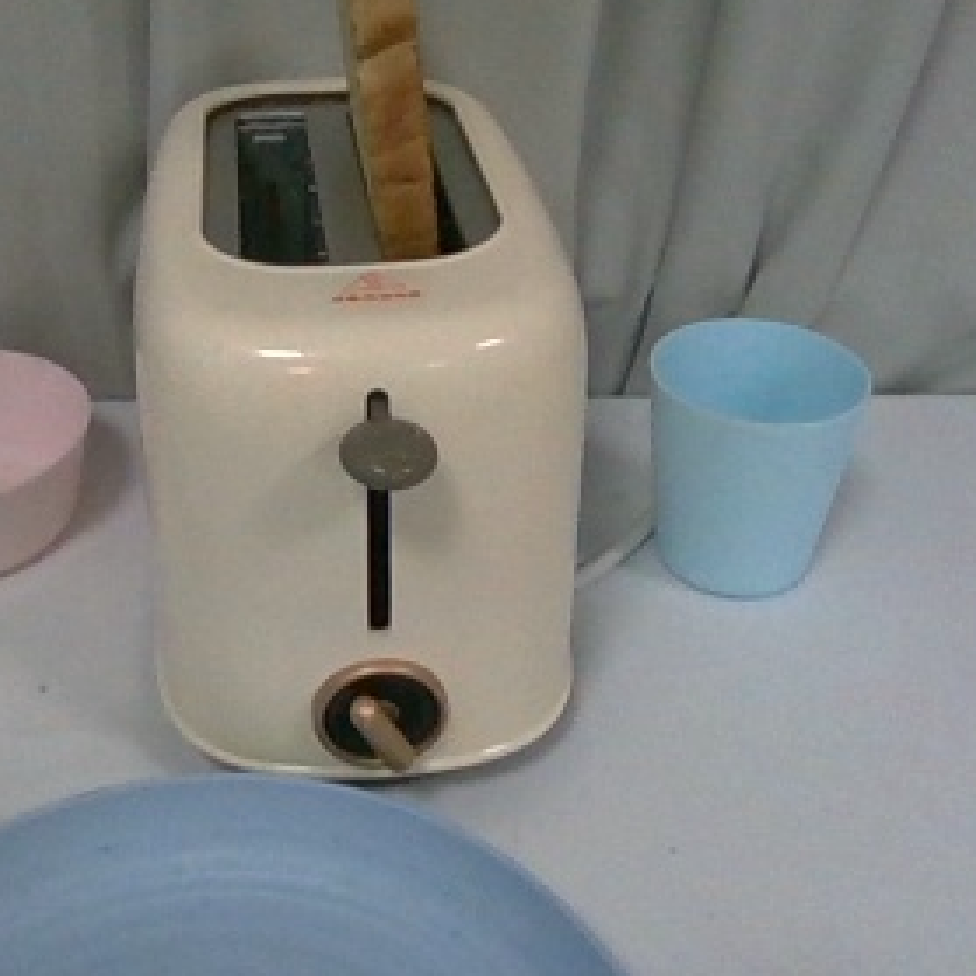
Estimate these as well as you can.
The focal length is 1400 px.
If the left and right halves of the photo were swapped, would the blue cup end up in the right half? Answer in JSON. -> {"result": "no"}
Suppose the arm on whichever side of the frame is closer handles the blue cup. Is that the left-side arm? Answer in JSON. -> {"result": "no"}
